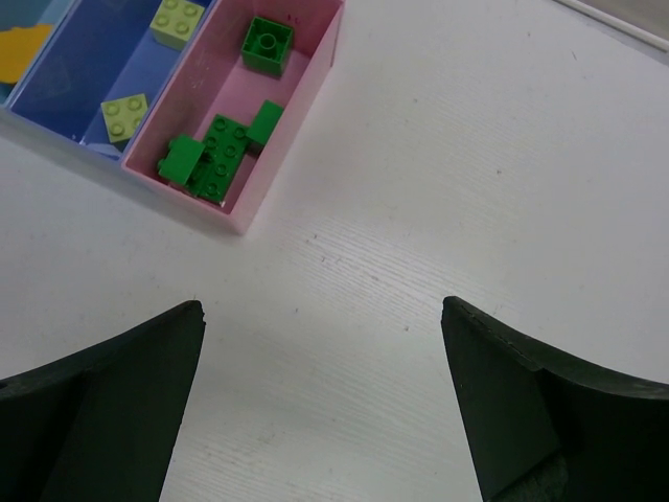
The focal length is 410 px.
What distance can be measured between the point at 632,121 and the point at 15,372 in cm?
54.2

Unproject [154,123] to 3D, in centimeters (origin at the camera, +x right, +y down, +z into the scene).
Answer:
(-11.3, -8.1, 25.5)

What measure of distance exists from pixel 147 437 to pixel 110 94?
301mm

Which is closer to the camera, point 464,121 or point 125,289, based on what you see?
point 125,289

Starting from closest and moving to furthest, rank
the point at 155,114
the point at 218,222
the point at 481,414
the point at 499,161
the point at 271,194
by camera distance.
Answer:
the point at 481,414
the point at 155,114
the point at 218,222
the point at 271,194
the point at 499,161

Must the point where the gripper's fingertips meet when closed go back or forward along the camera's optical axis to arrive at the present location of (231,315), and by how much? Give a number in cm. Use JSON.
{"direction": "forward", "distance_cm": 16.3}

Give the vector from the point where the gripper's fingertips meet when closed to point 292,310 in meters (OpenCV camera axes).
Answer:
(-0.029, 0.024, 0.168)

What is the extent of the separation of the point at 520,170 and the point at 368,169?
13.1 cm

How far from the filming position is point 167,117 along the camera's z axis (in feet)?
0.881

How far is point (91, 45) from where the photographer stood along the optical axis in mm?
279

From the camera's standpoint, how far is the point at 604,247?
350 mm

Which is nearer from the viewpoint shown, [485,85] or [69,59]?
[69,59]

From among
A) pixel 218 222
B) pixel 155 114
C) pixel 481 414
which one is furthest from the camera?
pixel 218 222

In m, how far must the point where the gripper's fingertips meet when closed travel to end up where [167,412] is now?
0.060

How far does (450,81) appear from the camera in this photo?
1.158ft

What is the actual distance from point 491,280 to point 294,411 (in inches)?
7.37

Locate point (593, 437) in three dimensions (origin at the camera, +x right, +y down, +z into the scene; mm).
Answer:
(39, 28, 62)

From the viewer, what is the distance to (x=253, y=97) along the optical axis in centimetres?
33.0

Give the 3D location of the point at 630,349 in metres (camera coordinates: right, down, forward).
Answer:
(0.247, 0.080, 0.342)

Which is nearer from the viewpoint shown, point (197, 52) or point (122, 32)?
point (197, 52)

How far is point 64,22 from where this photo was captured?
0.252 metres

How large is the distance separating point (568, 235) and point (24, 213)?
1.416 feet

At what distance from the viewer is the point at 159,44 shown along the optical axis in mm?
327

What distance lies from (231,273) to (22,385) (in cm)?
24.1

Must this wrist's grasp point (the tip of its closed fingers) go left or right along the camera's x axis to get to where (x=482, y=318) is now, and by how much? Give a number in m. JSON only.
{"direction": "right", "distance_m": 0.047}

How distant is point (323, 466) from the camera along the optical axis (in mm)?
306

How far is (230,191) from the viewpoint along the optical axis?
0.317 metres
